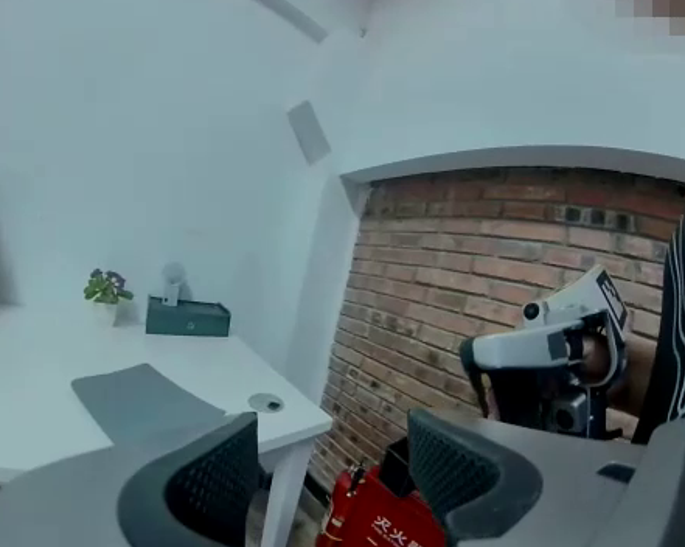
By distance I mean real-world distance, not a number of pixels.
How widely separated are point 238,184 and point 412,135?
0.591 meters

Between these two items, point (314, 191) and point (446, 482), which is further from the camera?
point (314, 191)

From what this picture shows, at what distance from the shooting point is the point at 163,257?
620 millimetres

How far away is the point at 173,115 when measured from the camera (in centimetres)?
57.7

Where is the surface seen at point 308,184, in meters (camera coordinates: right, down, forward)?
(-0.132, -0.354, 0.901)

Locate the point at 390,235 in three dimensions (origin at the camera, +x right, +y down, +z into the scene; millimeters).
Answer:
(174, -139, 843)

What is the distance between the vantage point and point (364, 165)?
0.798 meters

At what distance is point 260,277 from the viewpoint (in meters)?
0.845

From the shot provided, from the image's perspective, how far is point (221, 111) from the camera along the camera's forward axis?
679mm

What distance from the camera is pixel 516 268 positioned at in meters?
0.539

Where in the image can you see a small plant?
(107, 285)

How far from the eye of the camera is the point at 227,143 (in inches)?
28.08

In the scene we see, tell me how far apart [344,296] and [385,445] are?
0.579 m

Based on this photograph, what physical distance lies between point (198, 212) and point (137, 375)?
54.6 centimetres

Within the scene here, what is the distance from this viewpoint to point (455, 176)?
0.706 metres

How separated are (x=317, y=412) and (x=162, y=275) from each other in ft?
1.878

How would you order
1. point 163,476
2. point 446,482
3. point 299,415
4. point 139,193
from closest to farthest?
point 163,476, point 446,482, point 299,415, point 139,193

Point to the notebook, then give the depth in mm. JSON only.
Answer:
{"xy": [146, 401], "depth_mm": 249}

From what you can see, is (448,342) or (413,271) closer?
(448,342)
